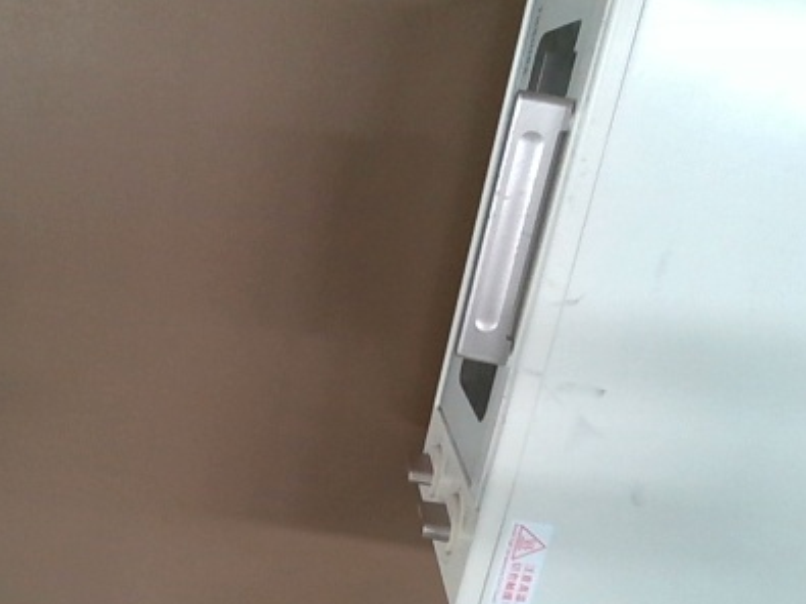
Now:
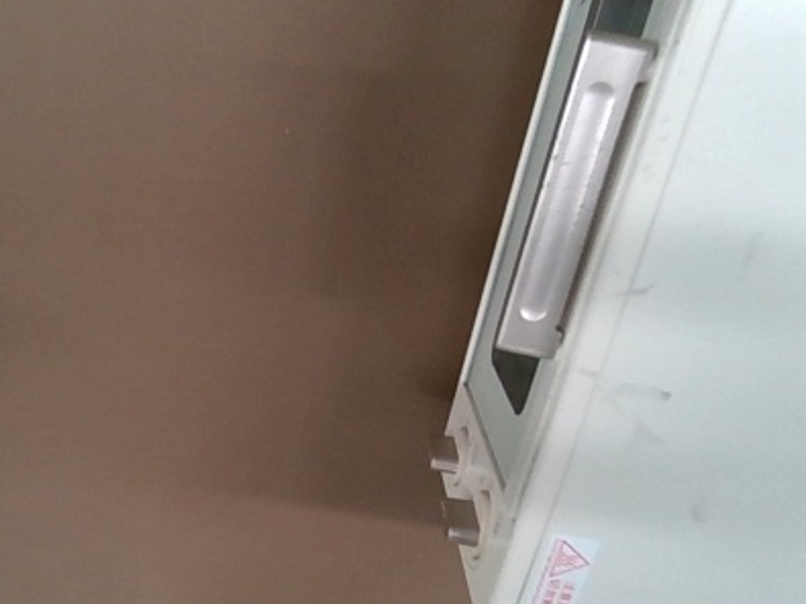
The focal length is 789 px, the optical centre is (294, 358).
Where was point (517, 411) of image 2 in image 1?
[479, 417]
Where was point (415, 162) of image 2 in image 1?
[389, 211]
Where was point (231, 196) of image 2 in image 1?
[228, 243]
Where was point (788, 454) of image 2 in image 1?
[709, 442]
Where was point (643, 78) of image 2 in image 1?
[565, 128]
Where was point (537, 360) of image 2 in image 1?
[494, 368]
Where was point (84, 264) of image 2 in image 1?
[96, 304]
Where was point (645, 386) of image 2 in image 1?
[583, 384]
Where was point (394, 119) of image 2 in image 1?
[371, 174]
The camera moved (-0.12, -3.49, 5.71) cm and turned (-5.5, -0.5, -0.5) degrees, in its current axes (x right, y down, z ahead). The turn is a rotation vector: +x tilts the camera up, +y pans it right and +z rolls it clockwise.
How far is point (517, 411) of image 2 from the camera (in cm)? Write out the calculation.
In image 1: (479, 417)
Lens distortion: small
With the camera's turn undone = (479, 417) rotated by (5.5, 0.5, 0.5) degrees = (486, 343)
Shift in y = 343 - 411 = -68 px
Pixels from centre = 343 - 358 = -15 px
Depth = (focal length · move down - pixels from centre · move ahead) / shift = (789 · (-3.49) - (-15) · 5.71) / (-68) = (-2753.61 - (-85.65)) / (-68) = -2667.96 / (-68) = 39.2 cm
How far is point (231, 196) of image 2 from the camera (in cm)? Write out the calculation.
In image 1: (228, 243)
Lens distortion: small
With the camera's turn undone = (228, 243) rotated by (5.5, 0.5, 0.5) degrees = (235, 164)
Shift in y = 164 - 196 = -32 px
Pixels from centre = 164 - 358 = -194 px
Depth = (focal length · move down - pixels from centre · move ahead) / shift = (789 · (-3.49) - (-194) · 5.71) / (-32) = (-2753.61 - (-1107.74)) / (-32) = -1645.87 / (-32) = 51.4 cm
